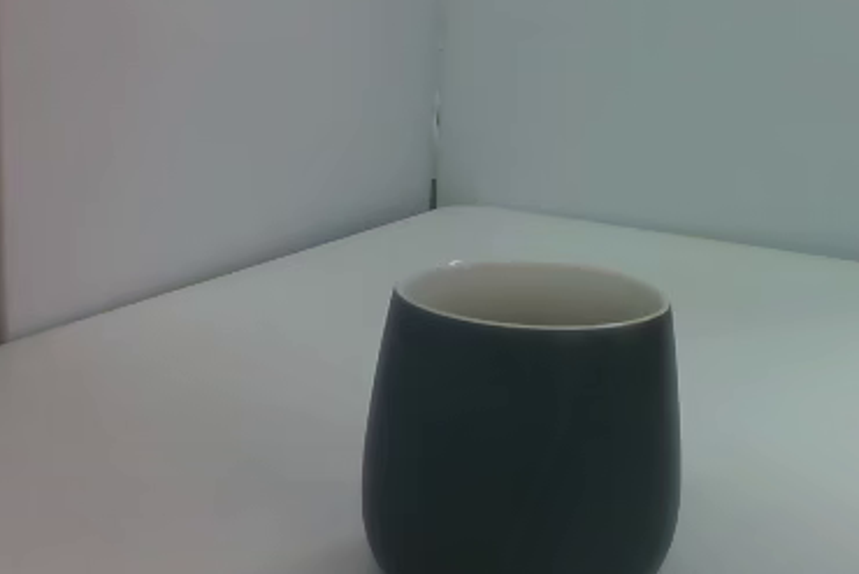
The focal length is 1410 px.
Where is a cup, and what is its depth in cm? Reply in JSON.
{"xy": [521, 449], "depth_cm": 37.6}
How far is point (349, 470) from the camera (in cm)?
49.9
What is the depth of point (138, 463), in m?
0.496
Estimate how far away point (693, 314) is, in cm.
73.1
